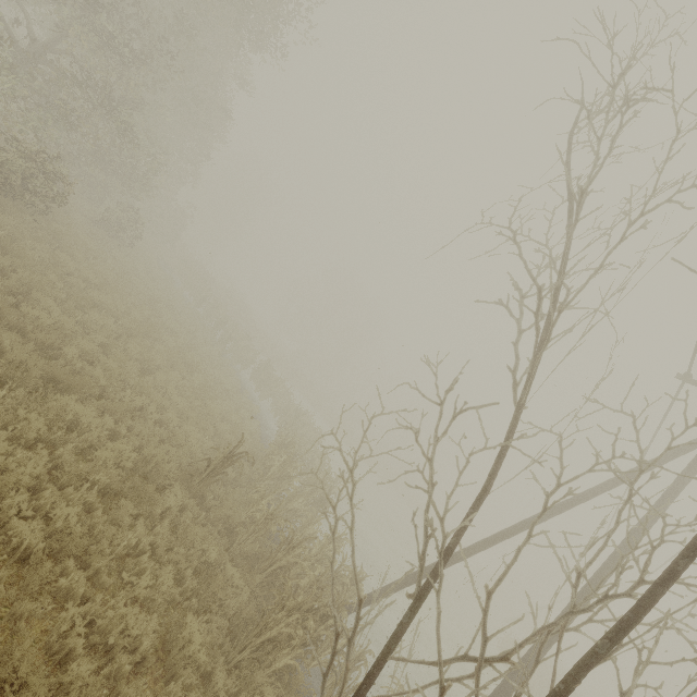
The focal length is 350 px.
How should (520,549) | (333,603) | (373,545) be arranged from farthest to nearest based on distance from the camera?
(373,545) > (333,603) > (520,549)

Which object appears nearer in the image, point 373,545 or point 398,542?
point 373,545

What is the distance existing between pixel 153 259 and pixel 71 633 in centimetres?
2390

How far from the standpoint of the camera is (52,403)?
620 centimetres

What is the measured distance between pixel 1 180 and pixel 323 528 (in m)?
16.9

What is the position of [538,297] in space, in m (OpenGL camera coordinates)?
(2.62, 0.70, -4.81)

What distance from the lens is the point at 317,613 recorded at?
22.6ft

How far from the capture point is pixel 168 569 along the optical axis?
598 centimetres

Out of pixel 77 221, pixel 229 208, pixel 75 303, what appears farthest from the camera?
pixel 229 208

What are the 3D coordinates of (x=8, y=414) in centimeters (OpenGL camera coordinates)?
(-568, -110, -581)

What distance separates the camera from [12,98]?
39.6 ft

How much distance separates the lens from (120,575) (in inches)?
220

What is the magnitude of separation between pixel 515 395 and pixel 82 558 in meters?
6.63

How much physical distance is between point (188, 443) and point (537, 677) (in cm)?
2887

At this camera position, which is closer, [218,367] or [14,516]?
[14,516]

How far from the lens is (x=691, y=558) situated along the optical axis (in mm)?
2795

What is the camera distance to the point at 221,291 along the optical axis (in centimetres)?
3494

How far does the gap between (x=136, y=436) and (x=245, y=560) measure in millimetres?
3946

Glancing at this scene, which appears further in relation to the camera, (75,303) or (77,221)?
(77,221)

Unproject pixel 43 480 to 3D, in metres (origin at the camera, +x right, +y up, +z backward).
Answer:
(-4.80, -2.08, -5.47)
